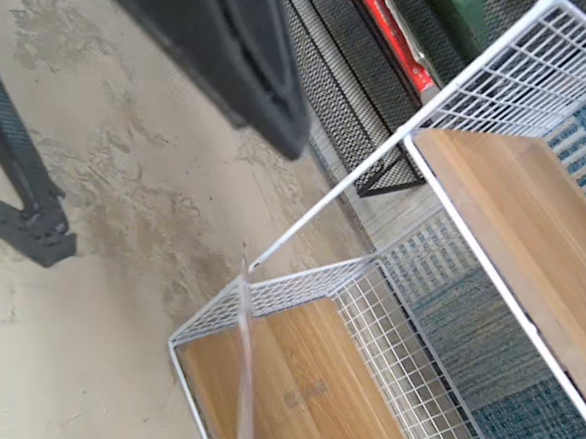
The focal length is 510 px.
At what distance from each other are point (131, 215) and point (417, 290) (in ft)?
1.214

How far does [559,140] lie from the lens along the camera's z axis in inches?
21.44

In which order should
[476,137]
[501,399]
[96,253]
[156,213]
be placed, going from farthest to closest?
[501,399], [156,213], [96,253], [476,137]

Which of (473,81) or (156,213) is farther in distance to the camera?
(156,213)

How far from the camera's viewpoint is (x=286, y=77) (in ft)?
0.318

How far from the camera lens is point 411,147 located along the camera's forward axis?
24.9cm

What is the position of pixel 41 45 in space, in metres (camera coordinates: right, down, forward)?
(-0.242, -0.155, 0.478)

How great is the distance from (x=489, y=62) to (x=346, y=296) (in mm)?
352

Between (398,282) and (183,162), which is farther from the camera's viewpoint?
(398,282)

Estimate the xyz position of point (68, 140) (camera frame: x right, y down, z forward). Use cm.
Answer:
(-19.7, -6.4, 43.5)

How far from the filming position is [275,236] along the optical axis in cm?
55.0

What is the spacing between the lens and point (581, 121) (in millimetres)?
531

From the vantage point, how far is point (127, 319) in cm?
37.8

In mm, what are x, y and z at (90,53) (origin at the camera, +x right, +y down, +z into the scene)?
(-208, -158, 515)

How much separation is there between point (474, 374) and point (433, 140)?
17.18 inches

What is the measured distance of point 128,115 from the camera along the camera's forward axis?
0.503 meters

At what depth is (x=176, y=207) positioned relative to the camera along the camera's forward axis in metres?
0.477

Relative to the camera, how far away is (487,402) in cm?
59.8

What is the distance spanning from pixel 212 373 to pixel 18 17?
363mm

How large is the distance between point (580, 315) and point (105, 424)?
28.1 centimetres

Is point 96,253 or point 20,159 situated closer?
point 20,159

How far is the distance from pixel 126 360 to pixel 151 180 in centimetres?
17.3

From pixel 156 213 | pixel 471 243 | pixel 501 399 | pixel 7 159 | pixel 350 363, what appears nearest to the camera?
pixel 7 159
